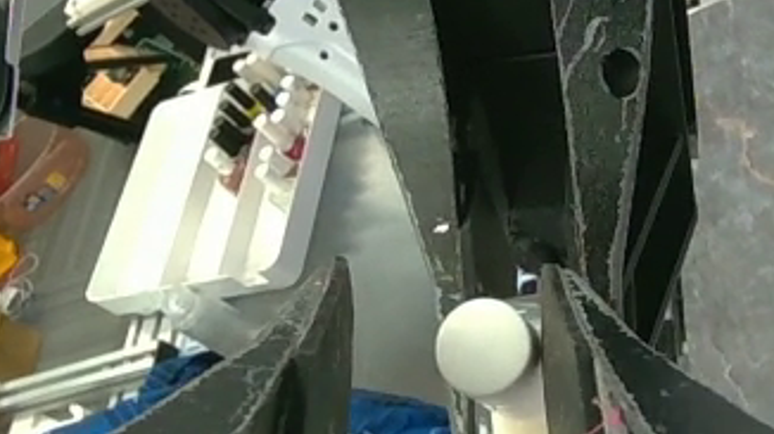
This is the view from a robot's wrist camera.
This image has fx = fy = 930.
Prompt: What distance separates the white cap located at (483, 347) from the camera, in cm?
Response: The depth is 15.0 centimeters.

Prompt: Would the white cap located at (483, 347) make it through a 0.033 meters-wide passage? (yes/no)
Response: yes

